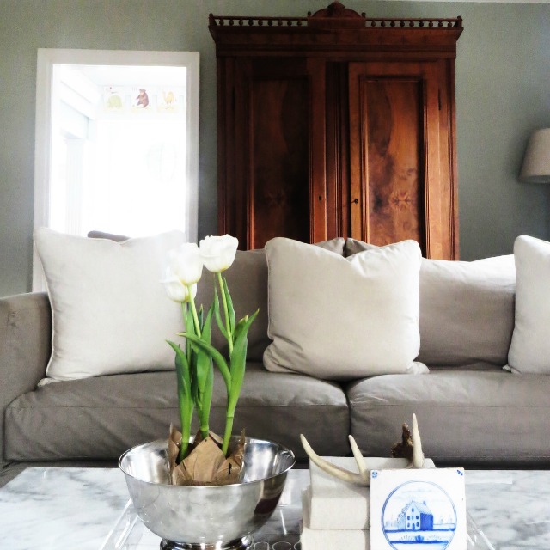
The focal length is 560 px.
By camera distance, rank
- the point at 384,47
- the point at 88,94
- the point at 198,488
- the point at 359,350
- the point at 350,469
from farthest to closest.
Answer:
the point at 88,94 → the point at 384,47 → the point at 359,350 → the point at 350,469 → the point at 198,488

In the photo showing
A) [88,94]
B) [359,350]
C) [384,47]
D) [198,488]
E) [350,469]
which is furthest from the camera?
[88,94]

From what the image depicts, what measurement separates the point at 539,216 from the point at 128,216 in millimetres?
4152

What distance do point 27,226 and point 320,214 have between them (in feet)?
6.58

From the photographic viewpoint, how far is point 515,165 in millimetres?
3877

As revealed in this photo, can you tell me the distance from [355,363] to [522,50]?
3218 mm

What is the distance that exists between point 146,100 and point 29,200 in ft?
9.02

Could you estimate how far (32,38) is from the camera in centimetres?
382

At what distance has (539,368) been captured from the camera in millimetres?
1680

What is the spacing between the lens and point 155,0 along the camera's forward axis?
382 centimetres

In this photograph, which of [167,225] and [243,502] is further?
[167,225]

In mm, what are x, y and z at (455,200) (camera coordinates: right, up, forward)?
(1076, 442, 3352)

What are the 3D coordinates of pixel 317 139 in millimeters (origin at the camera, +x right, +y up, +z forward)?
(252, 801, 3334)

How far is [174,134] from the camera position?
21.1 ft

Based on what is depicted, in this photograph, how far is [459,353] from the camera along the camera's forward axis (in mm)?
1843

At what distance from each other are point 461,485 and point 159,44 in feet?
12.3

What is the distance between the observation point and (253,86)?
3.34 m

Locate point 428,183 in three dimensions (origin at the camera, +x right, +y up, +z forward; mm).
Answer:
(909, 542, 3338)

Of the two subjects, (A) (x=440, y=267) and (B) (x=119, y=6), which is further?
(B) (x=119, y=6)

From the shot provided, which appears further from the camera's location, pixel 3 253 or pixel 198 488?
pixel 3 253

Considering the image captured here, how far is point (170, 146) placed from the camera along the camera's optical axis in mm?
6395

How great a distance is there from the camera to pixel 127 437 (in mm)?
1435

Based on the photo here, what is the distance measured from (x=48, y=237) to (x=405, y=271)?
3.62ft
